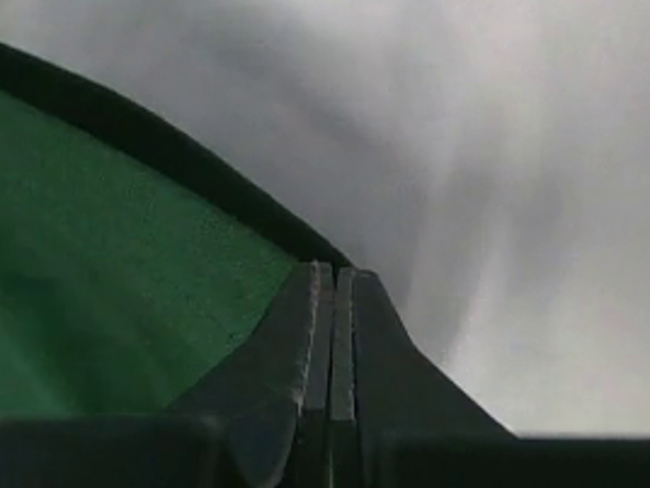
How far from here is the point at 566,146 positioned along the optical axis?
0.16 m

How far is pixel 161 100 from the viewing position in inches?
8.85

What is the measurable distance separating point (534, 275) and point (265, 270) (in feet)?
0.17

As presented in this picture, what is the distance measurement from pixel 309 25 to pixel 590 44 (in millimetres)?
61

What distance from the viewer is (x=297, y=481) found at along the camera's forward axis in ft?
0.22

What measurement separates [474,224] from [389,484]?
14.1 centimetres

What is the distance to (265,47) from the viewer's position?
0.651ft

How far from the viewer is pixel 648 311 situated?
15.5 centimetres

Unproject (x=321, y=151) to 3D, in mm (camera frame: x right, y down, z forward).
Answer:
(-1, -19, 194)

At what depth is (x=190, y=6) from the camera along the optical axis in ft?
0.69

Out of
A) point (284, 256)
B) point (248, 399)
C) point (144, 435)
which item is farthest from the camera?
point (284, 256)

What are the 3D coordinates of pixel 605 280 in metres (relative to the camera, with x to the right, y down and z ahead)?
(0.047, 0.006, 0.159)

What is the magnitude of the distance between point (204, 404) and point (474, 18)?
98 millimetres

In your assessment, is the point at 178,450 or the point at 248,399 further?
the point at 248,399

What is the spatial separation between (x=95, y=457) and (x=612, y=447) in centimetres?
1.9

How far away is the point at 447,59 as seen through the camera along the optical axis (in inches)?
6.67

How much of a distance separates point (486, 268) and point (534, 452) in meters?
0.14

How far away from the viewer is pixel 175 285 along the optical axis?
196 millimetres

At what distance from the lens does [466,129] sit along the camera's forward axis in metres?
0.17

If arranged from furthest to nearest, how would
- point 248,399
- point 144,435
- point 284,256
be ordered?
point 284,256 > point 248,399 > point 144,435

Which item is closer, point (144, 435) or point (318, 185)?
point (144, 435)

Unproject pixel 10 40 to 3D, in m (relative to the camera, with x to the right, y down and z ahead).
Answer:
(-0.087, -0.057, 0.261)
